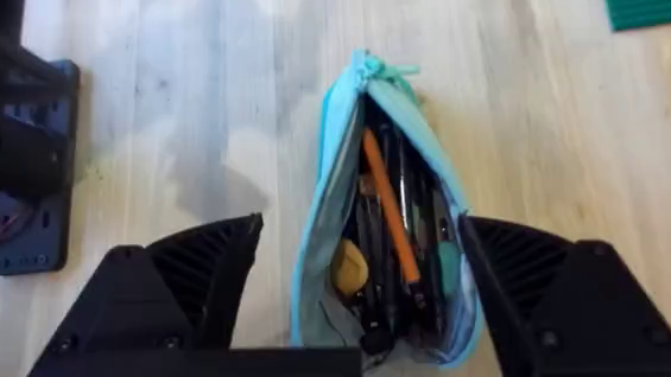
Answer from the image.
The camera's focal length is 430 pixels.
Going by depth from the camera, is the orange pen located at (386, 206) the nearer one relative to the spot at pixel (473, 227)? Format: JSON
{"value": false}
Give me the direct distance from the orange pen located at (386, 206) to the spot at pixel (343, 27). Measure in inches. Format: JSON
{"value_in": 7.2}
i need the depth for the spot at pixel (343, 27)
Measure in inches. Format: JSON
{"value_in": 15.3}
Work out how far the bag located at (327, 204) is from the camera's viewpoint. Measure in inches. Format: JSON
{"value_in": 10.5}
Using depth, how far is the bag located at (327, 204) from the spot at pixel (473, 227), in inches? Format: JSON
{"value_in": 4.6}
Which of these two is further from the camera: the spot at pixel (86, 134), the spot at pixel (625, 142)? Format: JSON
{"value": "spot at pixel (86, 134)"}
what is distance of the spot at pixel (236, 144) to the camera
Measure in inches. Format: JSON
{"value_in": 15.3}
